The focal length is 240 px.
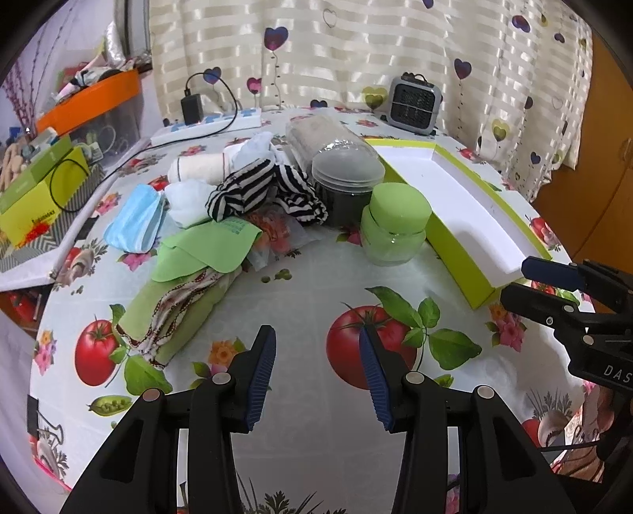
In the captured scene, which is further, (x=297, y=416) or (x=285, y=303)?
(x=285, y=303)

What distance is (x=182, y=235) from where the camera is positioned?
0.194 meters

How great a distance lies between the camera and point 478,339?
17.1 centimetres

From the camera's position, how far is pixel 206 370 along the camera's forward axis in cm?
15.1

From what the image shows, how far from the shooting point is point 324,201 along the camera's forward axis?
0.223m

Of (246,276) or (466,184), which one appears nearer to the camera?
(246,276)

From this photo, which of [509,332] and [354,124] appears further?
[354,124]

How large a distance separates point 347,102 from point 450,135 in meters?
0.348

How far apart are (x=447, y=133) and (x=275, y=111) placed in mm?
529

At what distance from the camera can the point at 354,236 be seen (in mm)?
239

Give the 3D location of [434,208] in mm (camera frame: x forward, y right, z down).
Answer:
(278, 151, -77)

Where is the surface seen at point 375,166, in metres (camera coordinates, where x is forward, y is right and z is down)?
(0.216, 0.058, -0.099)

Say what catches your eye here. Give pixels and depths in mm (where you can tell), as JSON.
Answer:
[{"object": "white rolled cloth", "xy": [198, 167], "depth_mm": 251}, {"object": "green-lidded jar", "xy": [396, 229], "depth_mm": 180}, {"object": "power strip", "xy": [206, 126], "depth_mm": 413}, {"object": "black-and-white striped cloth", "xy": [253, 189], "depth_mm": 199}, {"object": "clear lid", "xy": [348, 185]}, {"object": "blue face mask", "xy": [137, 223], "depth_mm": 211}]

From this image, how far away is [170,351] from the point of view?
14.4 cm

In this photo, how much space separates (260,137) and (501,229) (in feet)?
1.102

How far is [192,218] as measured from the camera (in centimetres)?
22.2

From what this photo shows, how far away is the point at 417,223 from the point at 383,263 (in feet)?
0.170

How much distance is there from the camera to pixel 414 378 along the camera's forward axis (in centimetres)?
7.4
